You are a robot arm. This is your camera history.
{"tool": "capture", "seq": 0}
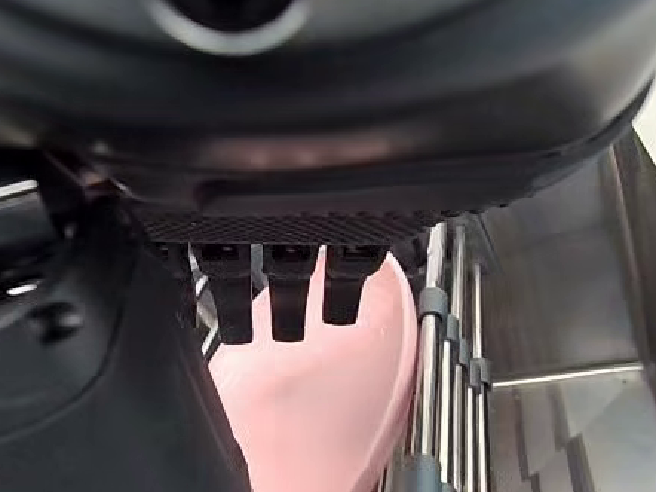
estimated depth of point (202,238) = 91 mm
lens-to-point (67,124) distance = 50 mm
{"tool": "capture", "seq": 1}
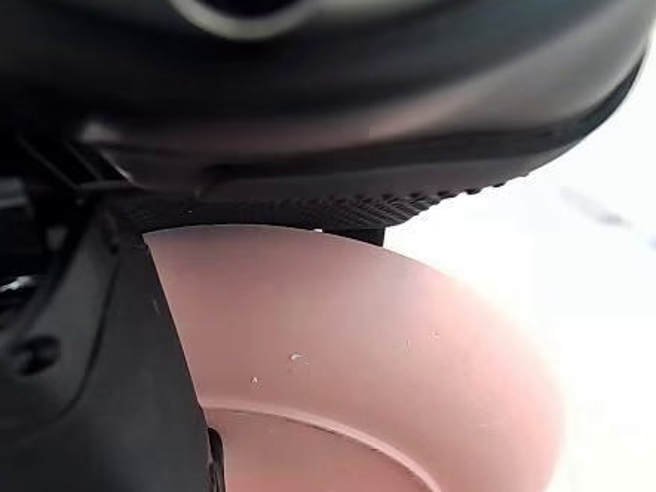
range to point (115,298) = 57 mm
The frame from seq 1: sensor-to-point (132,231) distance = 64 mm
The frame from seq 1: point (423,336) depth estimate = 110 mm
